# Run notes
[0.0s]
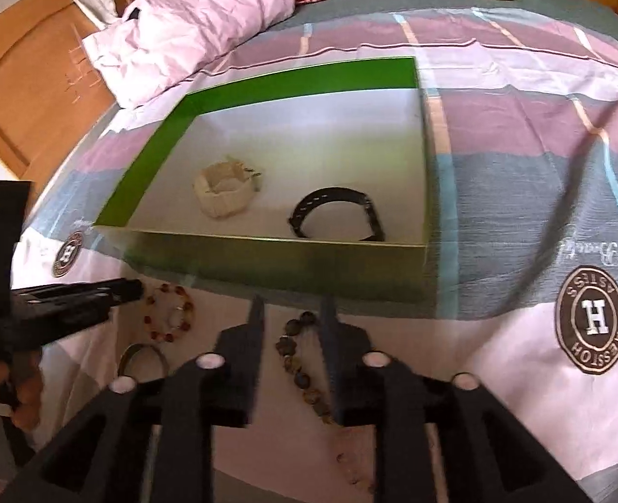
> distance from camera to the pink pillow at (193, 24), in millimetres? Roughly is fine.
487mm
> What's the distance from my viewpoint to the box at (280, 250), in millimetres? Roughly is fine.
165mm
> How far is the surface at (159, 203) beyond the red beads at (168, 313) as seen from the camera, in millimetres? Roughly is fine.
62mm
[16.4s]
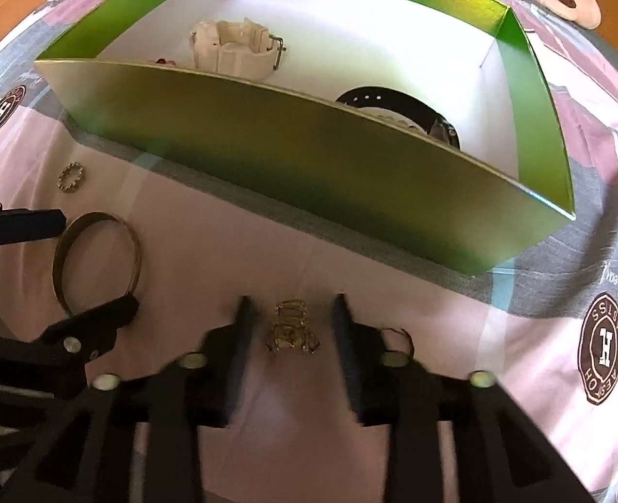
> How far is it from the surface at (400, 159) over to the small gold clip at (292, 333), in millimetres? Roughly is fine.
75mm
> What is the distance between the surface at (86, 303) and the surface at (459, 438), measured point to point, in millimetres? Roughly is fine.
169mm
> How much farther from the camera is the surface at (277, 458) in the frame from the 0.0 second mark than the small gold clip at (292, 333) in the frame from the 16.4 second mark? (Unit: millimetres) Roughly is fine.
46mm
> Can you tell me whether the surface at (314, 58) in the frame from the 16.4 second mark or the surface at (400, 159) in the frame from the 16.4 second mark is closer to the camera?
the surface at (400, 159) in the frame from the 16.4 second mark
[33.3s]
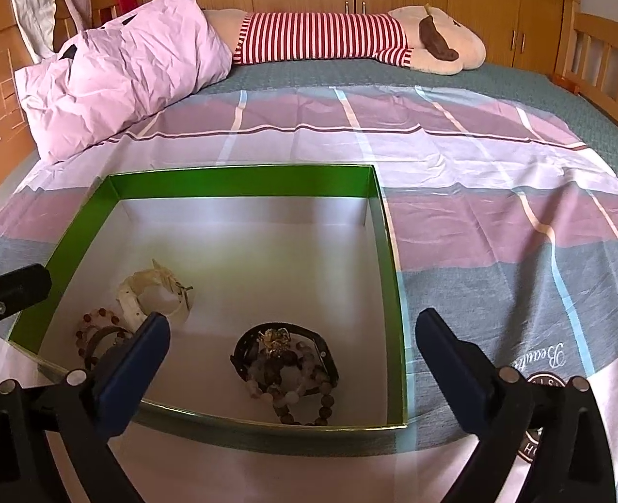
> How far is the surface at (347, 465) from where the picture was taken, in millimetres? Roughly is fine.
160mm
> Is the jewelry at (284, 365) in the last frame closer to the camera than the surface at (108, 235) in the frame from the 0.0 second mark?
yes
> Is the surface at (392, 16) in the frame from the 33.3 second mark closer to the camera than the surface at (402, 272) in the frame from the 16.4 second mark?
no
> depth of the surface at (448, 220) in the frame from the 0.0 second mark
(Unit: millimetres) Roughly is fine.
214mm
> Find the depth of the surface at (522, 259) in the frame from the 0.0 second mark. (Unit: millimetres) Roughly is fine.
178mm
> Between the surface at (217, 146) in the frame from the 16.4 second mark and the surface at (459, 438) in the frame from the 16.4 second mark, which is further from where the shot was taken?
the surface at (217, 146) in the frame from the 16.4 second mark
